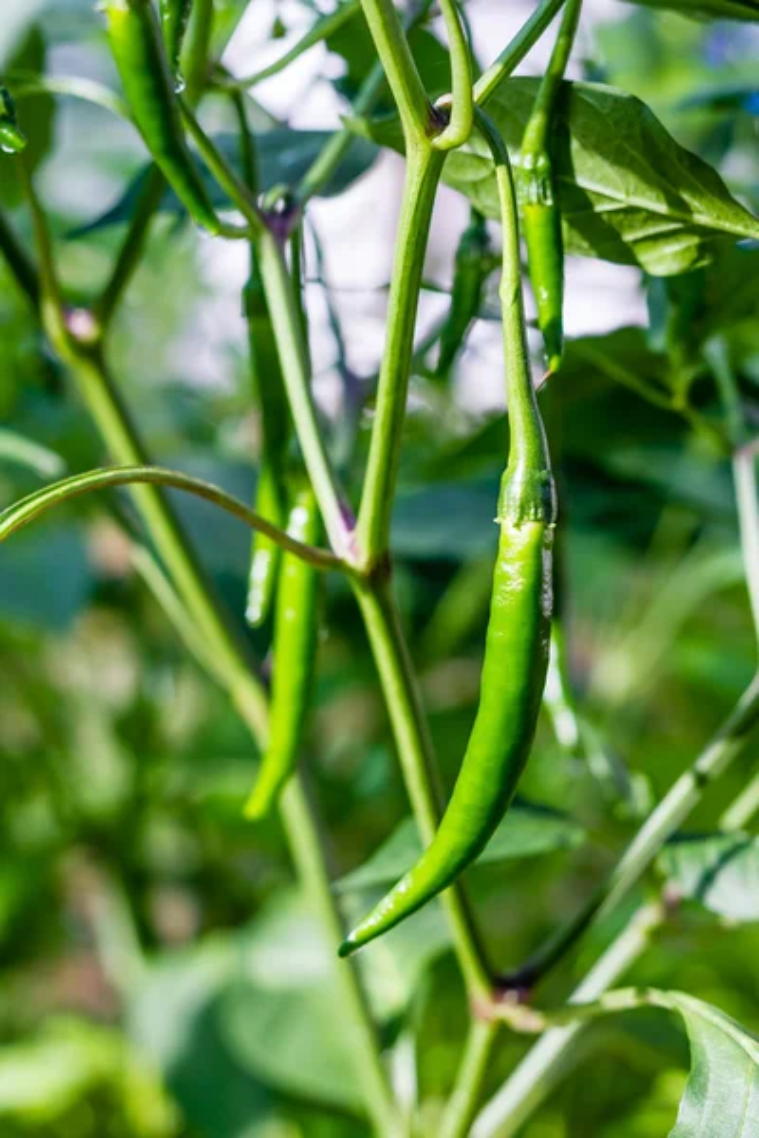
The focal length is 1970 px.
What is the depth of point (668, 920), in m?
0.389
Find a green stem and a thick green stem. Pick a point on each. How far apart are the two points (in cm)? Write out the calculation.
Green stem: at (418, 761), depth ≈ 33.8 cm
Thick green stem: at (399, 351), depth ≈ 29.4 cm
Gap across the image ≈ 6.6 cm
Depth gap = 33.8 - 29.4 = 4.4 cm
Distance = sqrt(gap across the image^2 + depth gap^2) = sqrt(6.6^2 + 4.4^2) = 7.9 cm
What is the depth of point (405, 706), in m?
0.335
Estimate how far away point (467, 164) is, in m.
0.315
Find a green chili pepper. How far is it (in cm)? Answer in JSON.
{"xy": [505, 619], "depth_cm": 27.2}
